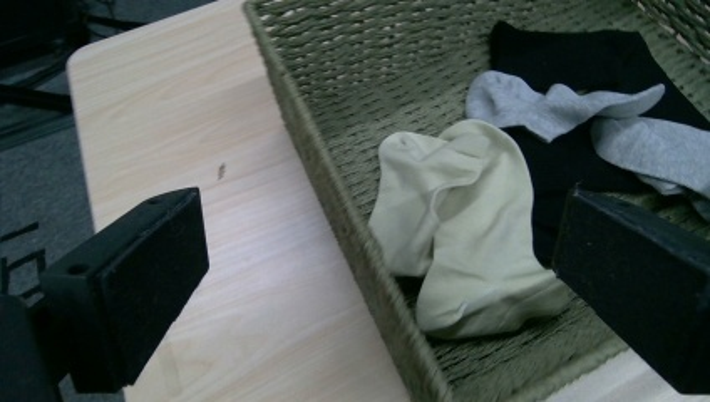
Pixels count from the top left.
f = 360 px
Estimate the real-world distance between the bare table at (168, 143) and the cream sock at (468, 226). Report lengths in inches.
10.6 in.
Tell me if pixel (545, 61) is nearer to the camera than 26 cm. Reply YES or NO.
NO.
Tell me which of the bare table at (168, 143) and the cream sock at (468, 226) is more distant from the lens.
The bare table.
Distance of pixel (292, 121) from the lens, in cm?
25.1 cm.
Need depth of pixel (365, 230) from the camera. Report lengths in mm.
163 mm.
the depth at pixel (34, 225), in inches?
38.8 in.
